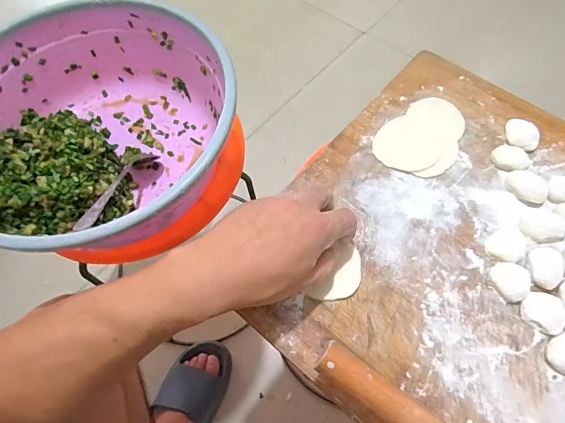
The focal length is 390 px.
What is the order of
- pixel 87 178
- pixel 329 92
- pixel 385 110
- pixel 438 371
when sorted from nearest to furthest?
pixel 438 371
pixel 87 178
pixel 385 110
pixel 329 92

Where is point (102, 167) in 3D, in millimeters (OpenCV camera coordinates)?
(-193, -47, 419)

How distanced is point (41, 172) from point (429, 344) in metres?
0.405

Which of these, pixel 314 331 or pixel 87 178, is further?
pixel 87 178

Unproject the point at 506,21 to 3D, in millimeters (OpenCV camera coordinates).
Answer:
(770, -655, 1351)

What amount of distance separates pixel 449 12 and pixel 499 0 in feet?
0.511

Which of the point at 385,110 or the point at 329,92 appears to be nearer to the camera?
the point at 385,110

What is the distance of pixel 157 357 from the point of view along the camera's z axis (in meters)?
0.797

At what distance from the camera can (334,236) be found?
0.316 meters

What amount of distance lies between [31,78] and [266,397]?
0.642m

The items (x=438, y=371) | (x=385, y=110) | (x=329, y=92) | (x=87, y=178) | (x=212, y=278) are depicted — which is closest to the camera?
(x=212, y=278)

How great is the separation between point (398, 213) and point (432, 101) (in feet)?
0.498

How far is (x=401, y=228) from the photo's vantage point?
1.273 ft

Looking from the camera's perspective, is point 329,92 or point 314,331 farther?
point 329,92

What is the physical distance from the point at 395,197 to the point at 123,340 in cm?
28.2

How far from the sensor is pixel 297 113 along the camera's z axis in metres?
1.077

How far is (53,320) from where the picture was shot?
28.3cm

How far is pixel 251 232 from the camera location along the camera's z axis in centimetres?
29.1

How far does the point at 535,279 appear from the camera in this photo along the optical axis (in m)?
0.356

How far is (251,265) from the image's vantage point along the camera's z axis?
0.922 feet

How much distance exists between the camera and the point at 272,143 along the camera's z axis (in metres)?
1.013

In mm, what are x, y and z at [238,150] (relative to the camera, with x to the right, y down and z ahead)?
(-54, -76, 485)

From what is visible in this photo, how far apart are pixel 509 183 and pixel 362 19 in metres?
1.155
